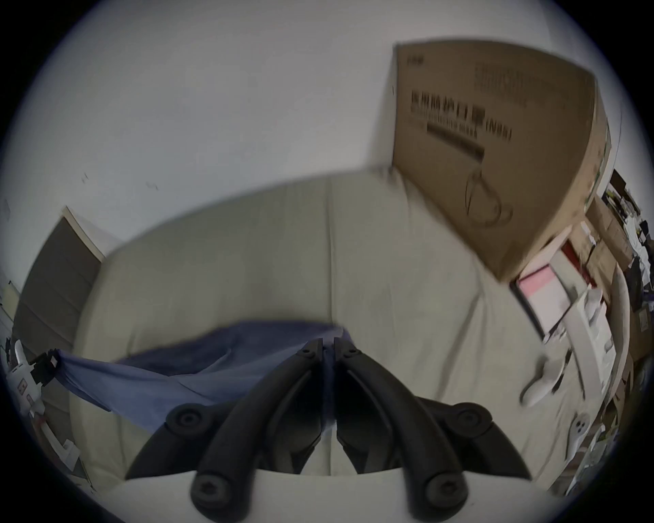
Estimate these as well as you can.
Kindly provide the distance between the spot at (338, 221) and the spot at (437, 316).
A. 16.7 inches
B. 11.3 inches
B
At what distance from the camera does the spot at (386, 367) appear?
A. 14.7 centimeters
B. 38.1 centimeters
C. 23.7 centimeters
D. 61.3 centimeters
C
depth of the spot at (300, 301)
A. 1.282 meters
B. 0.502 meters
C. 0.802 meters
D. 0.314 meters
D
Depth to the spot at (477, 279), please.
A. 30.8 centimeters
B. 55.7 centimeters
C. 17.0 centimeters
A
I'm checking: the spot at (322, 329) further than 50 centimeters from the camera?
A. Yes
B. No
B
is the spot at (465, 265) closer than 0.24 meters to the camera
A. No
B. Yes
A
